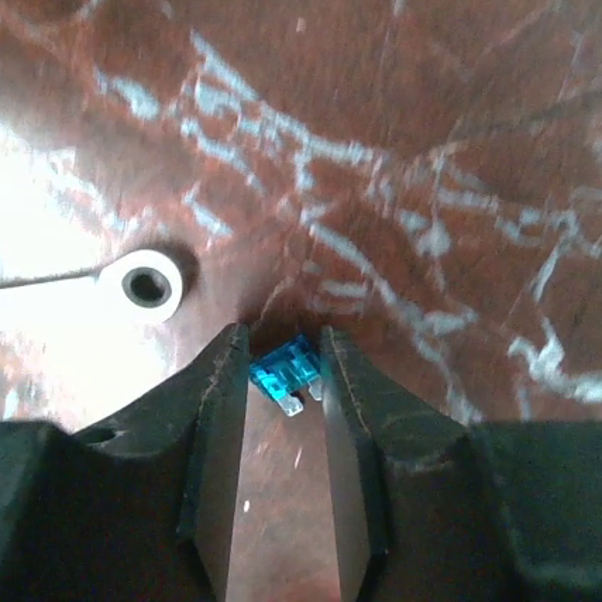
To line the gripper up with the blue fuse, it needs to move 0.007 m right.
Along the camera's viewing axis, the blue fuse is 0.150 m out.
